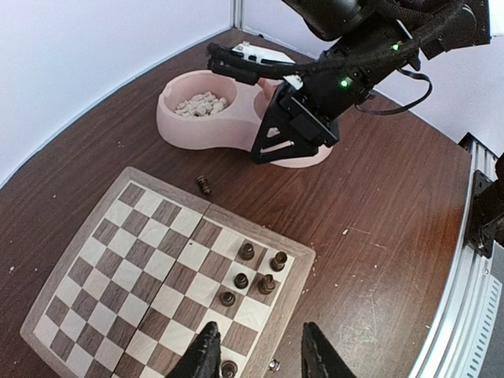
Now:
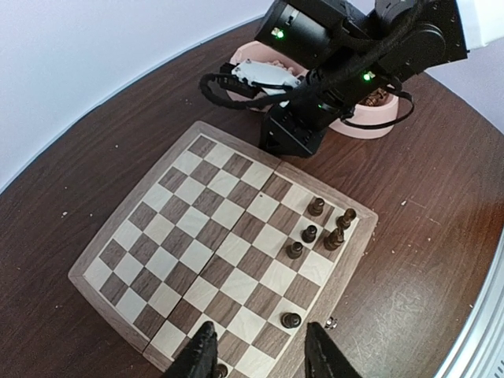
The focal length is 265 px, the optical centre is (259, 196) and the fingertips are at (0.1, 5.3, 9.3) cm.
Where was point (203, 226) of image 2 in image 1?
[137, 279]
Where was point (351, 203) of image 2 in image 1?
[285, 242]
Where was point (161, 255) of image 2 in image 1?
[101, 310]
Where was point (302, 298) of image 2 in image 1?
[240, 344]
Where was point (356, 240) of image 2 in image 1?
[292, 280]
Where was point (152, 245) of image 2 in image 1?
[91, 300]
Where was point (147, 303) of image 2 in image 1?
[94, 358]
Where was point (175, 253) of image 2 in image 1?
[113, 307]
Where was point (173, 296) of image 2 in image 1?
[116, 350]
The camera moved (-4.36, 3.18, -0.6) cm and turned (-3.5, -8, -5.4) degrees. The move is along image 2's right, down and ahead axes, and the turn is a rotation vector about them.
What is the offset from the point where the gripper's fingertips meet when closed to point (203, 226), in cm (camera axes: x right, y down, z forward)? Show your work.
In image 1: (137, 279)
Lens distortion: too large to triangulate
Depth ≈ 30.1 cm
Right of the camera = (x - centre x) * depth / focal length = (203 - 259) * 30.1 / 265 = -6.4 cm
Down from the camera = (y - centre y) * depth / focal length = (226 - 196) * 30.1 / 265 = 3.4 cm
From the fingertips = (right, down, depth) - fingertips = (-6.4, 3.4, 30.1) - (0.1, 5.3, 9.3) = (-6.5, -1.9, 20.8) cm
Is that point where the fingertips would close? no
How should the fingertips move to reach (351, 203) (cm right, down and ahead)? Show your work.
In image 1: (285, 242)
Lens distortion: too large to triangulate
Depth ≈ 31.4 cm
Right of the camera ≈ 11.4 cm
Down from the camera ≈ 0.9 cm
From the fingertips = (right, down, depth) - fingertips = (11.4, 0.9, 31.4) - (0.1, 5.3, 9.3) = (11.3, -4.4, 22.1) cm
Is that point where the fingertips would close? no
